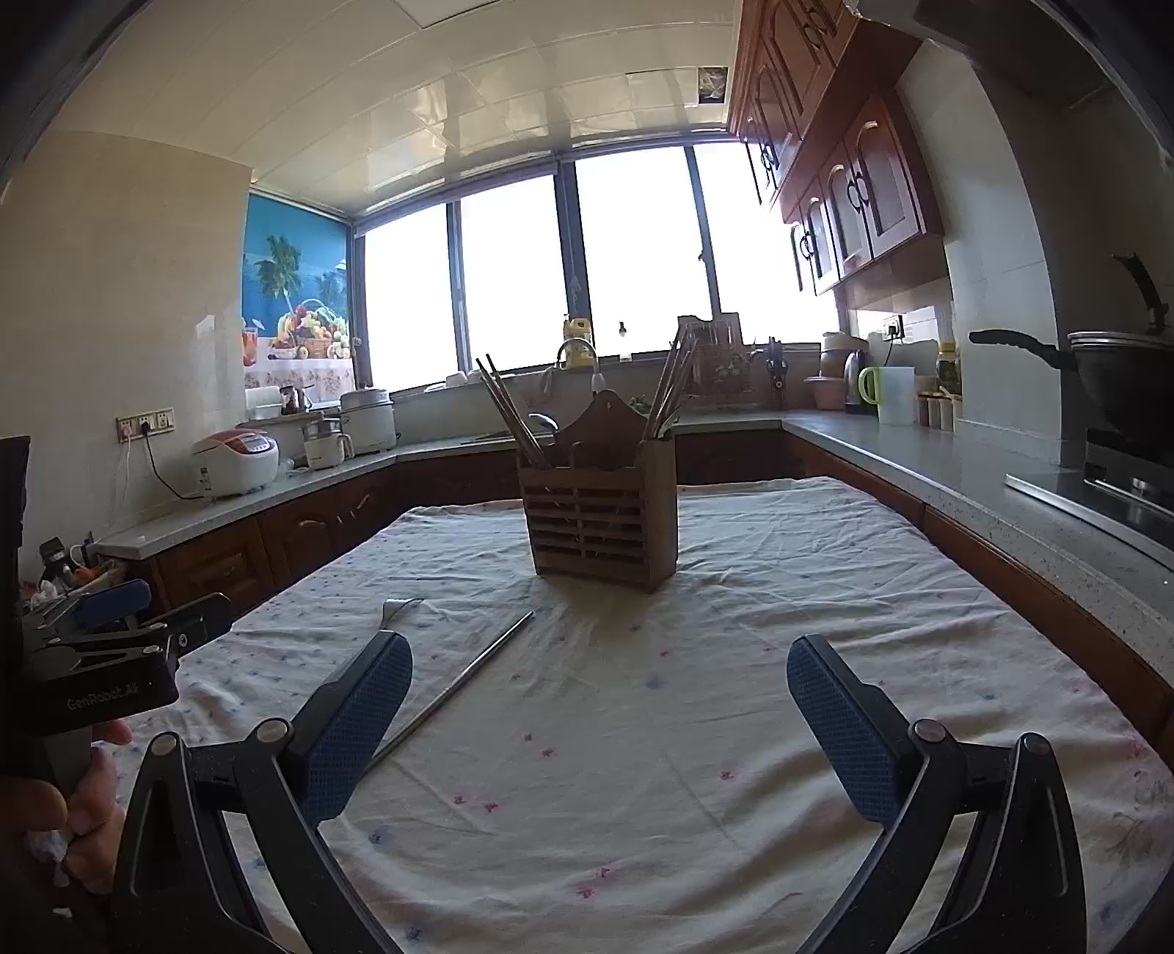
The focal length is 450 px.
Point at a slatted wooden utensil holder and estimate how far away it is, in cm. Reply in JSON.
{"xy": [601, 511], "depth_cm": 41.5}
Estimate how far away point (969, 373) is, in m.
0.68
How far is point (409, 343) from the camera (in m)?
2.29
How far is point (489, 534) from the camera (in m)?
0.63
